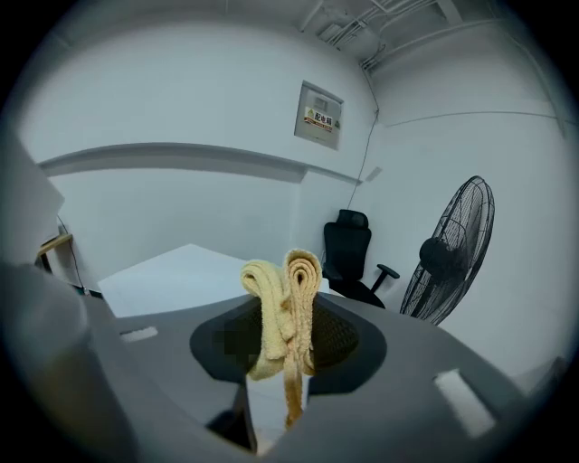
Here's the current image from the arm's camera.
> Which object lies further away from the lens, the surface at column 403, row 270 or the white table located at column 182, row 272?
the surface at column 403, row 270
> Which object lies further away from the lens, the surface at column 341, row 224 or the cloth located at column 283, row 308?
the surface at column 341, row 224
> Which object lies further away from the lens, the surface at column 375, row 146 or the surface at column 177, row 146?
the surface at column 375, row 146
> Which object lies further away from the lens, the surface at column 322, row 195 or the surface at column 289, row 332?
the surface at column 322, row 195
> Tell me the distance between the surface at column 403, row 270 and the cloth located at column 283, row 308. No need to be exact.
about 1389 millimeters
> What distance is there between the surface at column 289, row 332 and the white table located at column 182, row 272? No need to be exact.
about 315 millimeters
